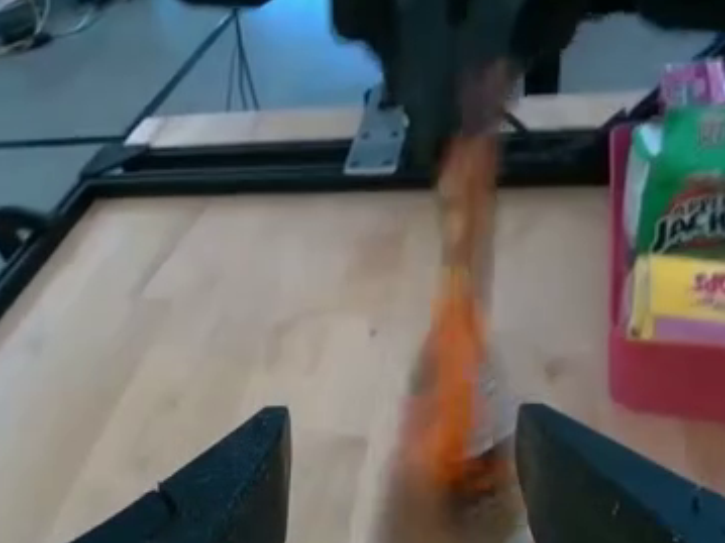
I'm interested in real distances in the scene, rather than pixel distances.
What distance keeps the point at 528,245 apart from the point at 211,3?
377mm

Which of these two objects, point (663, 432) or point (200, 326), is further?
point (200, 326)

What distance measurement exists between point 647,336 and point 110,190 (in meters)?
0.554

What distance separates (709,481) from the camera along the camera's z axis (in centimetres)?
35.9

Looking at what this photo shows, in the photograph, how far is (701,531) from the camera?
0.210 ft

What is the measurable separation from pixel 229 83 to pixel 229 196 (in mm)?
2543

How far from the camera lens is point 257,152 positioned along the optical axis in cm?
69.0

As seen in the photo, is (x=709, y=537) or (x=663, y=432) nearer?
(x=709, y=537)

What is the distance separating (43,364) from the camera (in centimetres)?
50.4

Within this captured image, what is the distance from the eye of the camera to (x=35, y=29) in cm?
402.3

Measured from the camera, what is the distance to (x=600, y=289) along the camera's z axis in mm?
490

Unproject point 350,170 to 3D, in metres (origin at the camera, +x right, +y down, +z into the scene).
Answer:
(-0.013, -0.095, 0.628)

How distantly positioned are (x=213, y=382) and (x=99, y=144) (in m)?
2.577

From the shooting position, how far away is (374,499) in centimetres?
37.6

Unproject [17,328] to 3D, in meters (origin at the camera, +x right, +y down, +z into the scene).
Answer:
(-0.295, 0.048, 0.543)

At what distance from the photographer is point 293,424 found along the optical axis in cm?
42.7

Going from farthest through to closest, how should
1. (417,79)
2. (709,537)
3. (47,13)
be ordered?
(47,13) → (417,79) → (709,537)

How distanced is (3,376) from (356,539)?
32.2 cm

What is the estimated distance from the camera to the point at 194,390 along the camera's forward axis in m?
0.463

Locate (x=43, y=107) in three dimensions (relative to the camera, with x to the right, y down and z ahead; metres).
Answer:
(-1.556, -0.795, 3.162)

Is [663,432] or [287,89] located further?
[287,89]

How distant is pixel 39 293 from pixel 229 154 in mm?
239

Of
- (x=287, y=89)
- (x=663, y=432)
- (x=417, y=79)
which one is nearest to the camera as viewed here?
(x=417, y=79)
